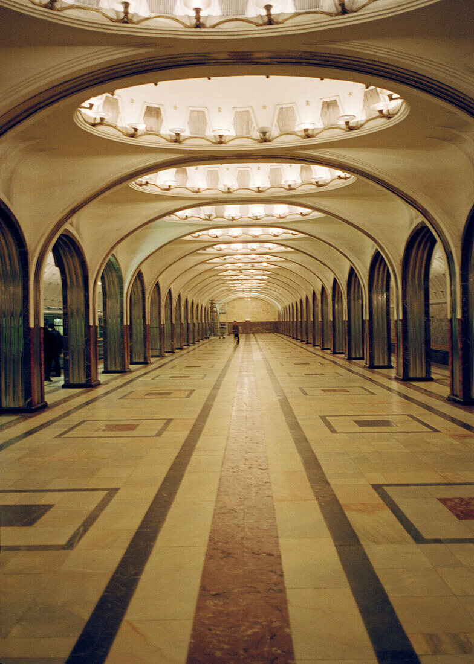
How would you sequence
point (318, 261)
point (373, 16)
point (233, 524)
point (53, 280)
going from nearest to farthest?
point (233, 524) → point (373, 16) → point (53, 280) → point (318, 261)

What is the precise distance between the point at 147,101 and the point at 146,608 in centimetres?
793

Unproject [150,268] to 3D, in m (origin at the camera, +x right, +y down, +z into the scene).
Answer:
(-2.99, -2.20, 18.61)

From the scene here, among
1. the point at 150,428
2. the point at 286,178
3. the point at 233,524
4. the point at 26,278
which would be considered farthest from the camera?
the point at 286,178

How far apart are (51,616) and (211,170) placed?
11239mm

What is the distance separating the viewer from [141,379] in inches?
508

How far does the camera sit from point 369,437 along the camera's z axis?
246 inches

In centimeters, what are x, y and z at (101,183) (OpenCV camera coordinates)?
(-227, -248, 895)

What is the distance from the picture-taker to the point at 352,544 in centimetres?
332

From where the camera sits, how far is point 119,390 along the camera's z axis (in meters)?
11.1

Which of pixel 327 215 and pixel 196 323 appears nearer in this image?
pixel 327 215

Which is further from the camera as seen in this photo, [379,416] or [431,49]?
[379,416]

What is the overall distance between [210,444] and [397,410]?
338 cm

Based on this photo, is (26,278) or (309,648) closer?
(309,648)

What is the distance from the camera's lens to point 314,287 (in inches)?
1035

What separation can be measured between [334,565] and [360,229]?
34.5 ft

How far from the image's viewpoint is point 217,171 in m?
12.6

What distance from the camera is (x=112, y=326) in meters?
14.7

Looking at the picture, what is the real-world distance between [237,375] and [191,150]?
6114 mm

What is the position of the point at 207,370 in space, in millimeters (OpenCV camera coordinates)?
(-818, 1071, 14945)

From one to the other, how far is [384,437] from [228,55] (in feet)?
14.6

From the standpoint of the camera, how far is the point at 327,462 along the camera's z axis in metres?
5.18

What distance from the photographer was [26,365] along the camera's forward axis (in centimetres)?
868
